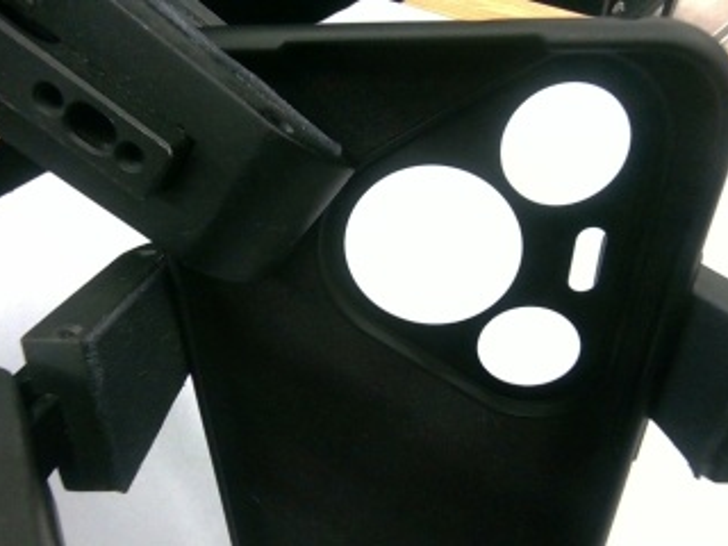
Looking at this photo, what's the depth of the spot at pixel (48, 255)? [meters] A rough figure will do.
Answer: ~0.32 meters.
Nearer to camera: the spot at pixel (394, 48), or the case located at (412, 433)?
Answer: The spot at pixel (394, 48).
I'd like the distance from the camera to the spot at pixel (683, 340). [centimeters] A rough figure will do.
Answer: ~7 centimeters.
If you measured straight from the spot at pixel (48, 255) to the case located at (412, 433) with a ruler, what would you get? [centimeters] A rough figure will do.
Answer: ~32 centimeters.
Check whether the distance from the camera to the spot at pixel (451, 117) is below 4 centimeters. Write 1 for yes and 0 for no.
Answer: 0
